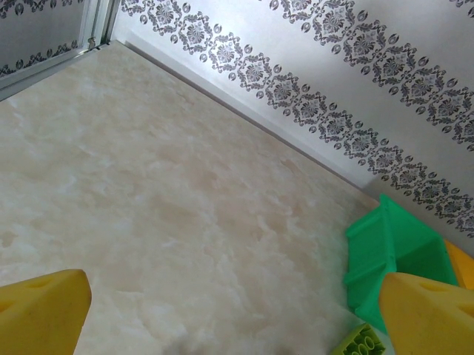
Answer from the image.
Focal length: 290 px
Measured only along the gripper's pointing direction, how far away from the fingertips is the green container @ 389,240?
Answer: Looks like 22.3 centimeters.
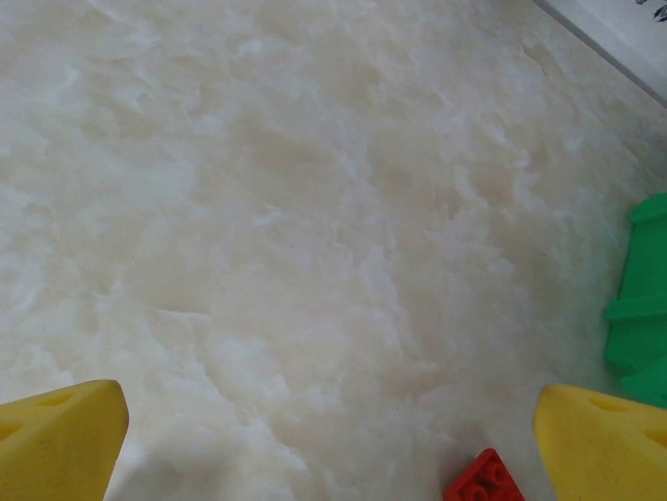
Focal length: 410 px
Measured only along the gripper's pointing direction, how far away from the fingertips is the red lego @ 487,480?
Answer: Looks like 6.1 centimeters.
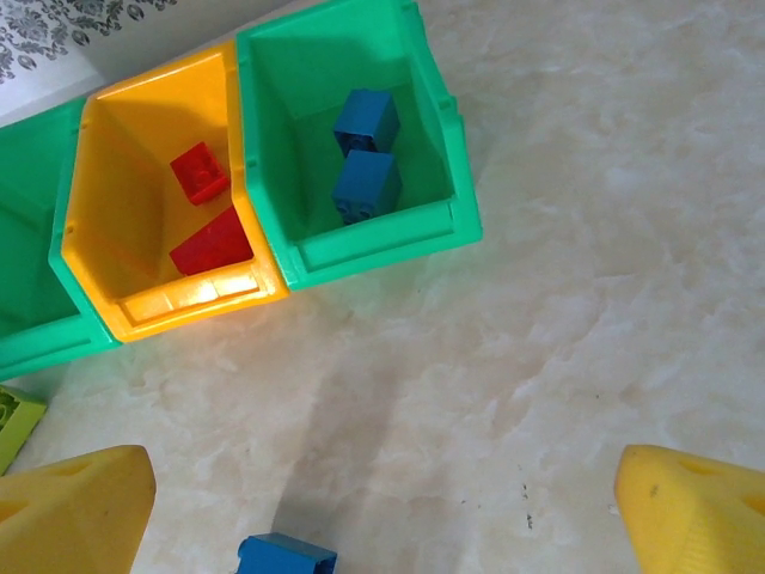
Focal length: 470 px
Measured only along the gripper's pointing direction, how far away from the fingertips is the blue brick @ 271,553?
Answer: Looks like 8.1 centimeters.
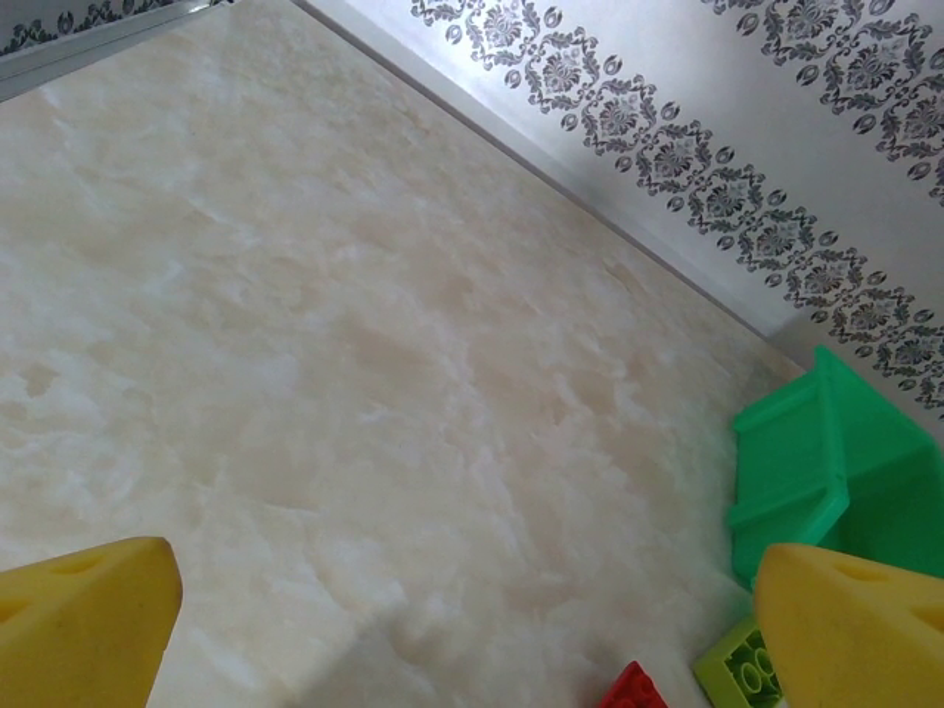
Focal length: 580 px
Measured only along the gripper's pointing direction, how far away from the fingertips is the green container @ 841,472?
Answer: Looks like 19.2 centimeters.
